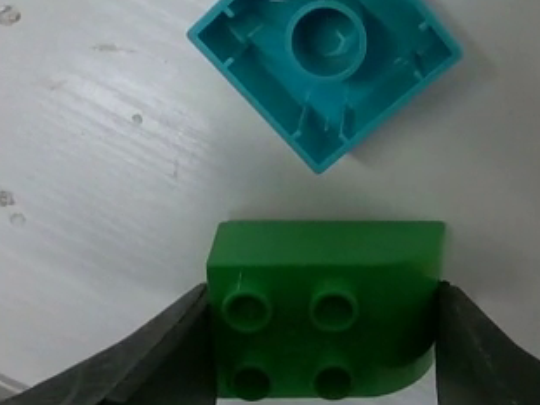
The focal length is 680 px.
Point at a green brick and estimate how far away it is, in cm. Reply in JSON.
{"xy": [322, 303], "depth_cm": 13.0}
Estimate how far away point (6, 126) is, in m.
0.137
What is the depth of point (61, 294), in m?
0.153
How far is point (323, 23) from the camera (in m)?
0.110
